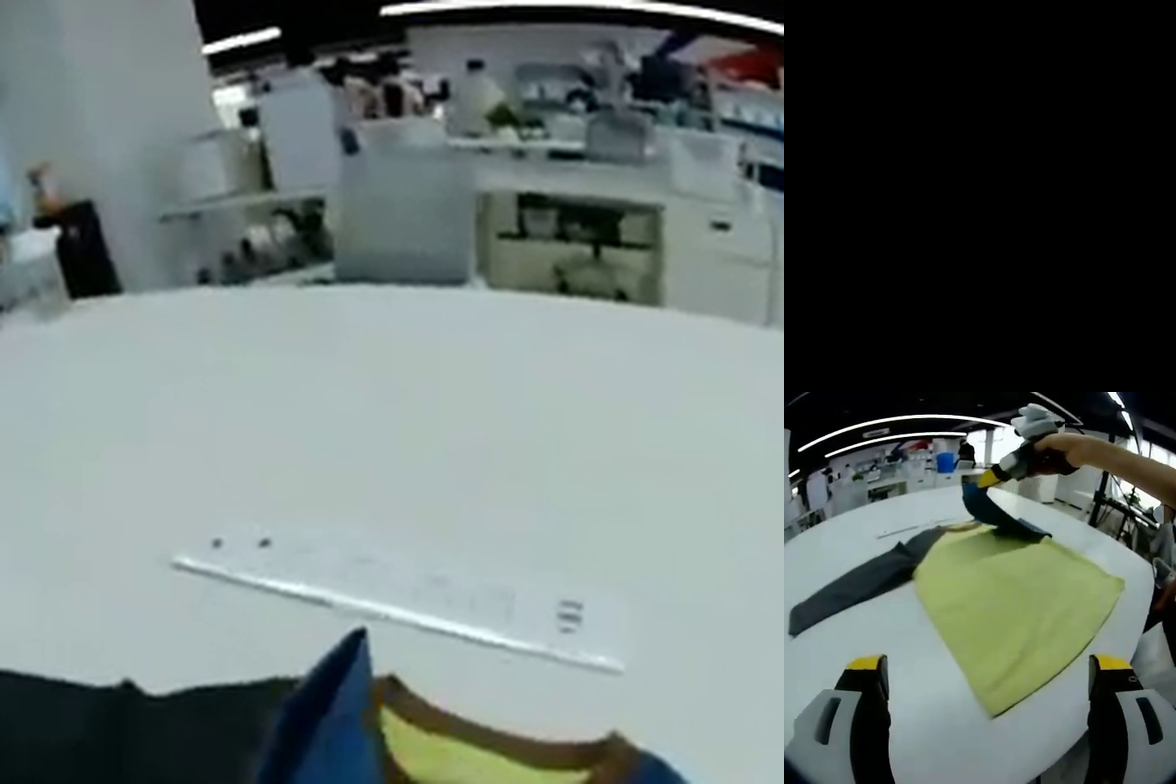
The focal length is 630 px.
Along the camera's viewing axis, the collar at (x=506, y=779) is 23.3 cm out.
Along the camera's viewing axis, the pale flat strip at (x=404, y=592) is 35.1 cm out.
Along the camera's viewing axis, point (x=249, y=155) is 245.0 cm out.
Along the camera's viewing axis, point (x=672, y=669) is 28.7 cm out.
